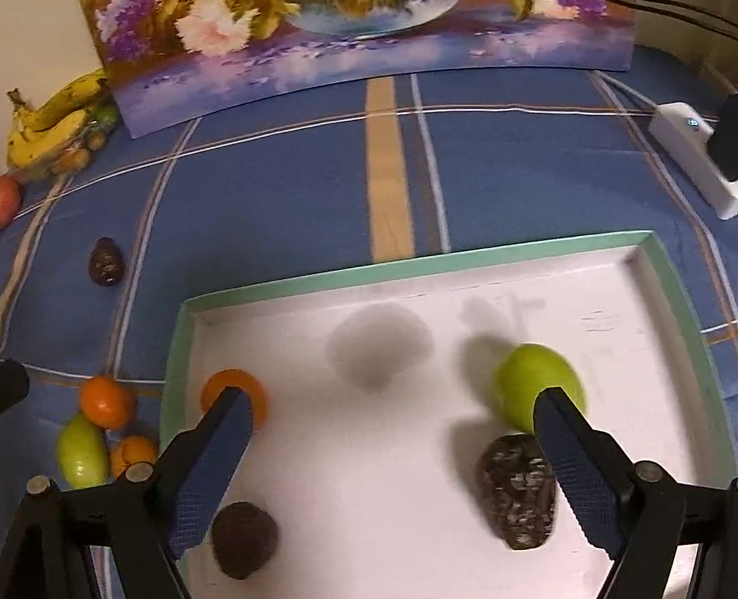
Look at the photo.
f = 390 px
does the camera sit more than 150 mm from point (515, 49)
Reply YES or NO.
YES.
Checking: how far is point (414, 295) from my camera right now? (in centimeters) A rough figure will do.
Estimated at 22 cm.
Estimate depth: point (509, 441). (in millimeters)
Maybe 152 mm.
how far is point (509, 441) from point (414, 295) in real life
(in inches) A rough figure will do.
roughly 4 in
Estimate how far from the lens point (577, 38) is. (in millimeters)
Estimated at 284 mm.
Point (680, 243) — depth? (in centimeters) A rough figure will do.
20 cm or so.
